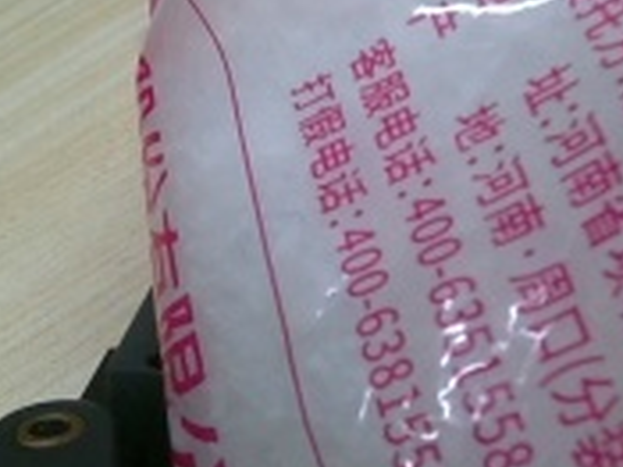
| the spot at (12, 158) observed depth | 146 mm. |
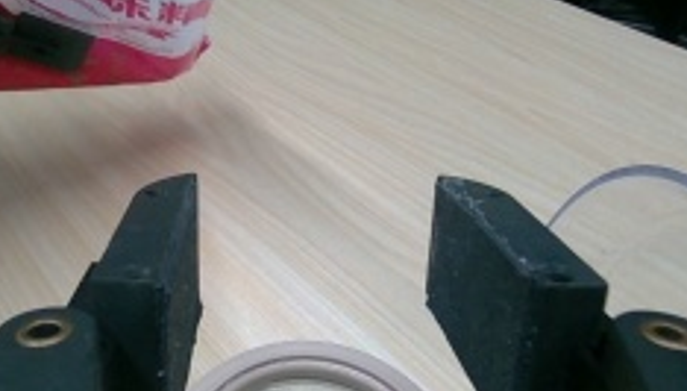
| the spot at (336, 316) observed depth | 310 mm. |
